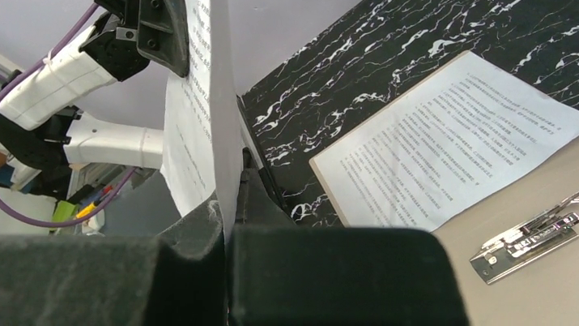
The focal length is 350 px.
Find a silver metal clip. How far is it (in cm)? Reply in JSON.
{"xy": [536, 237], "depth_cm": 36.1}
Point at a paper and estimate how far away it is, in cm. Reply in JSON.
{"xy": [474, 127], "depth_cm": 46.4}
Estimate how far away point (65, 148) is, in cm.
50.7
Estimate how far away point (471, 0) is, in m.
0.594
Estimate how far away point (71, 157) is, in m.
0.520
